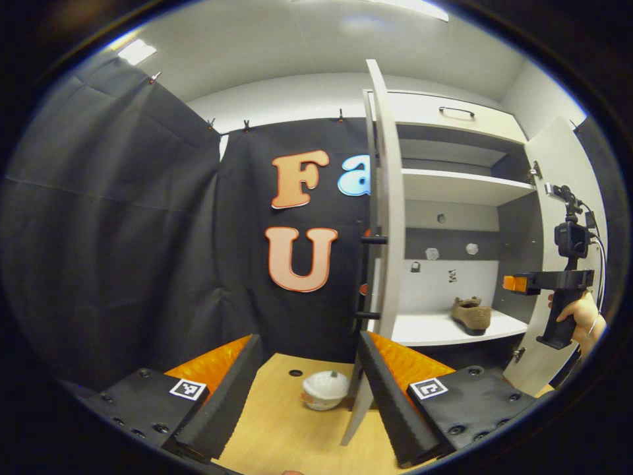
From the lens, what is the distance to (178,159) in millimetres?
698

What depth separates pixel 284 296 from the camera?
95.0 cm

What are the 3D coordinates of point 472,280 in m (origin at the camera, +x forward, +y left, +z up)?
(0.613, -0.580, -0.179)

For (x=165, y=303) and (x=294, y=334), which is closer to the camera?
(x=165, y=303)

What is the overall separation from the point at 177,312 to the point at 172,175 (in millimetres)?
657

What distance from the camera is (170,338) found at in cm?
63.3

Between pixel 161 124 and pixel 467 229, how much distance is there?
1.238m

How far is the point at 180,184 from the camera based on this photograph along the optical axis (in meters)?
0.745

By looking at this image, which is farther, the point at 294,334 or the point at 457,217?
the point at 294,334

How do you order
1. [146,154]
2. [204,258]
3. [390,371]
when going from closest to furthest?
1. [390,371]
2. [146,154]
3. [204,258]

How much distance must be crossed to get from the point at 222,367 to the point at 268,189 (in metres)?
0.993

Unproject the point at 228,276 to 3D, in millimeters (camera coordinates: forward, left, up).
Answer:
(986, 445, -221)

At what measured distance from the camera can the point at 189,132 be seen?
0.725 meters

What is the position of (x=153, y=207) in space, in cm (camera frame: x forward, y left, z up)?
(59.9, 59.8, 12.8)

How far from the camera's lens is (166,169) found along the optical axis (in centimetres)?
63.8

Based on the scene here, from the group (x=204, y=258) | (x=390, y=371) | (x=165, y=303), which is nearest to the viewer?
(x=390, y=371)

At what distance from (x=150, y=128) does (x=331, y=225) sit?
0.877m

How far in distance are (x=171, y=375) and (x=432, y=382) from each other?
0.124 metres

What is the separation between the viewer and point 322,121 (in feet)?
3.211

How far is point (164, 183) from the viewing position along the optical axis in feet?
2.106

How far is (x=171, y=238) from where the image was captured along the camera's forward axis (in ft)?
2.340

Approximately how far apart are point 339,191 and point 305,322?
2.298 ft

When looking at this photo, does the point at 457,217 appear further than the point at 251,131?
No
